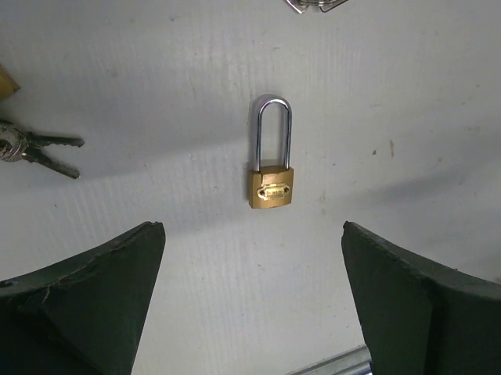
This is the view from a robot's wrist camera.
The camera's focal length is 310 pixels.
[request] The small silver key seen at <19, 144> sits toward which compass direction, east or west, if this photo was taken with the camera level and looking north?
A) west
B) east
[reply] A
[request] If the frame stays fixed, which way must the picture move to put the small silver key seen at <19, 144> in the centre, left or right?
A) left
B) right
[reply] B
